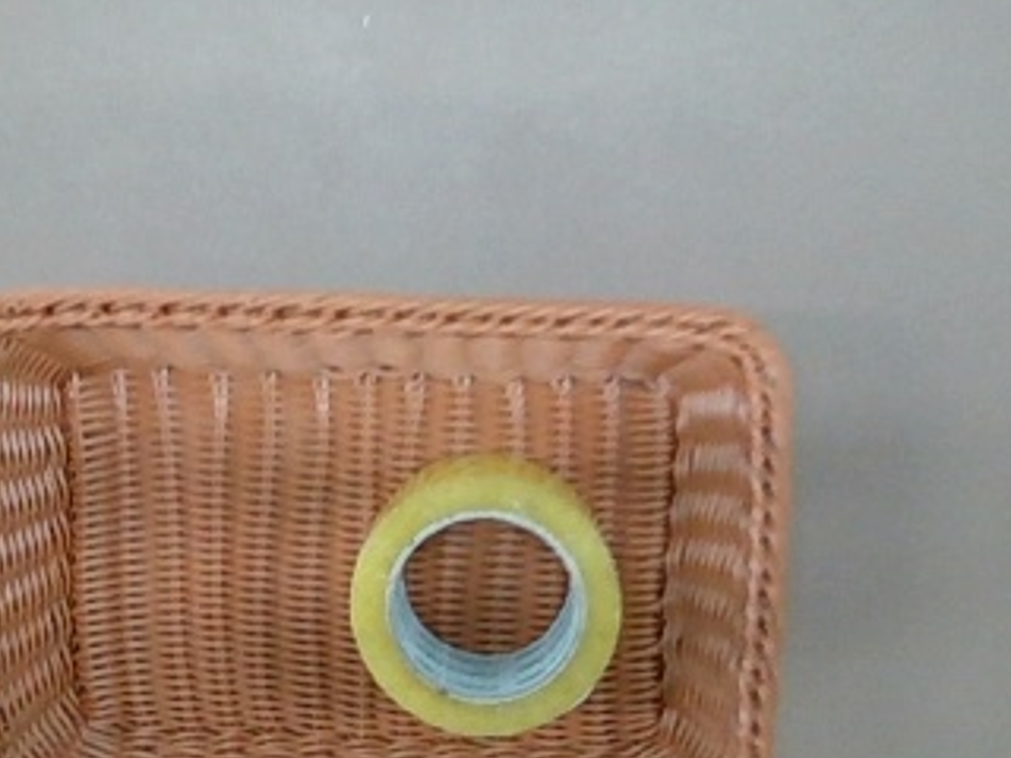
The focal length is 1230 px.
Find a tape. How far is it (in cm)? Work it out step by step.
Pixel: (469, 693)
Edge pixels: (486, 456), (486, 734)
Size in the image = 734 − 456 = 278 px
Actual size ≈ 11.6 cm
Depth = focal length × actual size ÷ size in the image = 1230 × 11.6 ÷ 278 = 51.3 cm
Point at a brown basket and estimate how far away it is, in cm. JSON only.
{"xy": [172, 465], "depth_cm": 55.6}
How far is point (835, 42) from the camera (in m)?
0.52
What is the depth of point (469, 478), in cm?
50.7
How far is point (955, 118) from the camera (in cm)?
52.2
